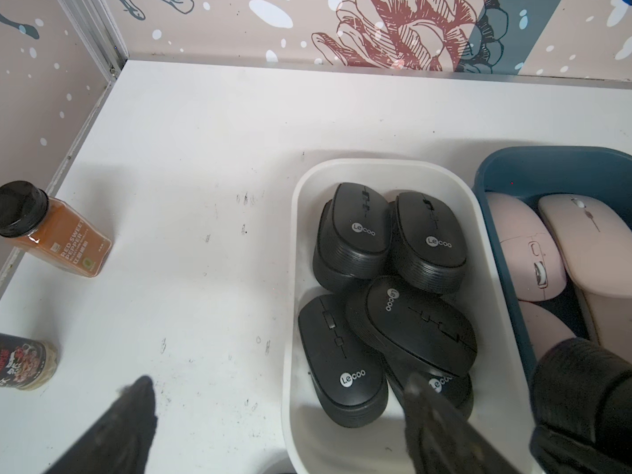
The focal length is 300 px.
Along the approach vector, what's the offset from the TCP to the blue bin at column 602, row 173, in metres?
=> 0.210
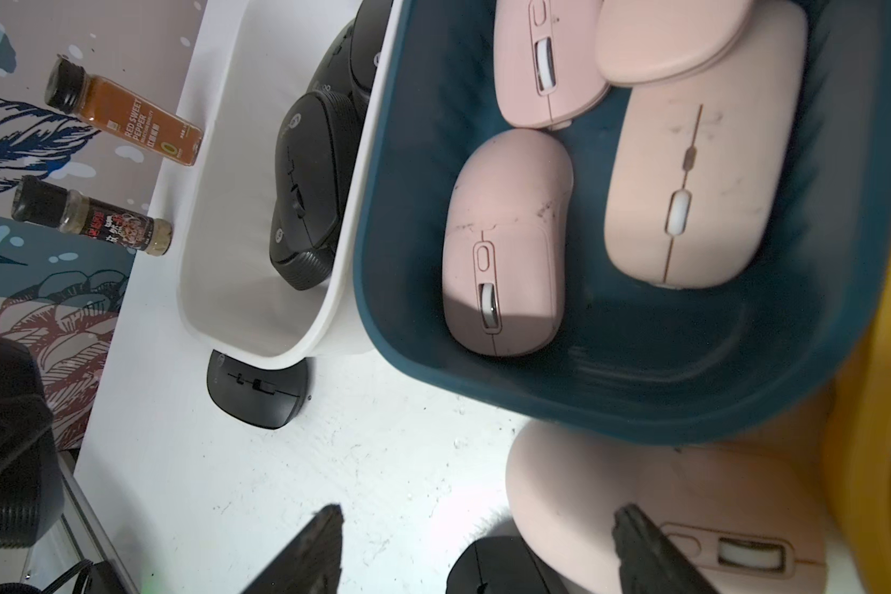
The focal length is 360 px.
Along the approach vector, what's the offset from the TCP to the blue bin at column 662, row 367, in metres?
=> 0.061
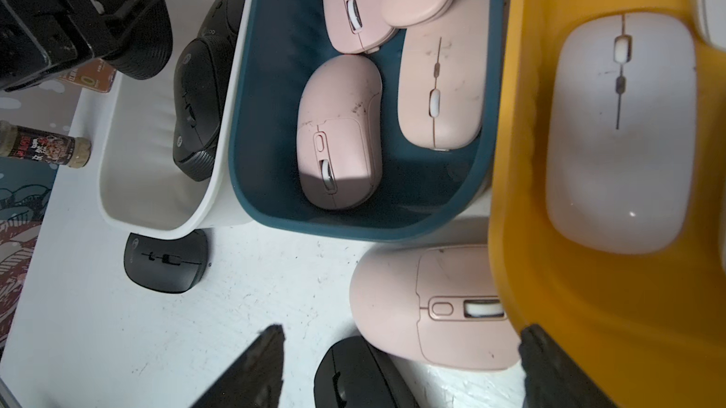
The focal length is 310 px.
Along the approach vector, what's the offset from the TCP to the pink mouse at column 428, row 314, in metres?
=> 0.044
